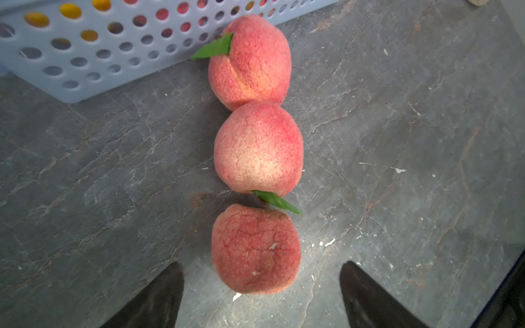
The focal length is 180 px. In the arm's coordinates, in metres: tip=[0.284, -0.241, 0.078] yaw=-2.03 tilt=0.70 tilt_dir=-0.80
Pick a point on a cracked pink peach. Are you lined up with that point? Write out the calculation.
Cracked pink peach: pixel (256, 245)
Spot straight below the gripper: (251, 257)
Offset right in the picture ≈ 0.004 m
Offset up in the picture ≈ 0.006 m
Picture right, in the arm's axes = (cos(yaw), sin(yaw)) = (cos(-2.03), sin(-2.03)) = (-0.443, -0.896)
Picture up, in the arm's axes = (-sin(yaw), cos(yaw)) = (0.896, -0.443)
Move = offset right × picture right + offset up × picture up = 0.004 × (-0.443, -0.896) + 0.006 × (0.896, -0.443) = (0.004, -0.006) m
Goal = tip + move = (0.284, -0.241) + (0.004, -0.006) = (0.288, -0.247) m
Length of the move = √(0.004² + (-0.006)²) = 0.007 m
Lined up (within 0.02 m)? 0.007 < 0.02, so yes
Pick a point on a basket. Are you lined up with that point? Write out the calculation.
Basket: pixel (79, 47)
Spot straight below the gripper: (251, 257)
Offset right in the picture ≈ -0.105 m
Offset up in the picture ≈ 0.116 m
Picture right, in the arm's axes = (cos(yaw), sin(yaw)) = (cos(-2.03), sin(-2.03)) = (-0.443, -0.896)
Picture up, in the arm's axes = (-sin(yaw), cos(yaw)) = (0.896, -0.443)
Move = offset right × picture right + offset up × picture up = -0.105 × (-0.443, -0.896) + 0.116 × (0.896, -0.443) = (0.150, 0.043) m
Goal = tip + move = (0.284, -0.241) + (0.150, 0.043) = (0.434, -0.198) m
Length of the move = √(0.150² + 0.043²) = 0.156 m
Lined up (within 0.02 m)? 0.156 ≥ 0.02, so no
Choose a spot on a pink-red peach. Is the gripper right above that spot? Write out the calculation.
Pink-red peach: pixel (257, 151)
Spot straight below the gripper: (251, 257)
Offset right in the picture ≈ -0.002 m
Offset up in the picture ≈ 0.059 m
Picture right, in the arm's axes = (cos(yaw), sin(yaw)) = (cos(-2.03), sin(-2.03)) = (-0.443, -0.896)
Picture up, in the arm's axes = (-sin(yaw), cos(yaw)) = (0.896, -0.443)
Move = offset right × picture right + offset up × picture up = -0.002 × (-0.443, -0.896) + 0.059 × (0.896, -0.443) = (0.054, -0.024) m
Goal = tip + move = (0.284, -0.241) + (0.054, -0.024) = (0.338, -0.265) m
Length of the move = √(0.054² + (-0.024)²) = 0.059 m
Lined up (within 0.02 m)? 0.059 ≥ 0.02, so no
